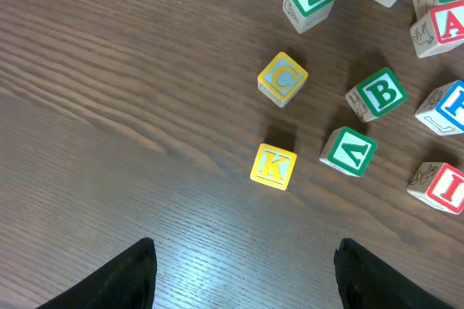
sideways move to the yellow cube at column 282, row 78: Right: 3.1 cm
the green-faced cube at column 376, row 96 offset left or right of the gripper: Right: 10.3 cm
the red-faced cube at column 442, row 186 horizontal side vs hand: Right
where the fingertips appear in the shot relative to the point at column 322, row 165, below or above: Below
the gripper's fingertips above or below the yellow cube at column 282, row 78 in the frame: Below
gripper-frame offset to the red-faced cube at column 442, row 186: Right: 15.1 cm / down: 4.1 cm / forward: 10.9 cm
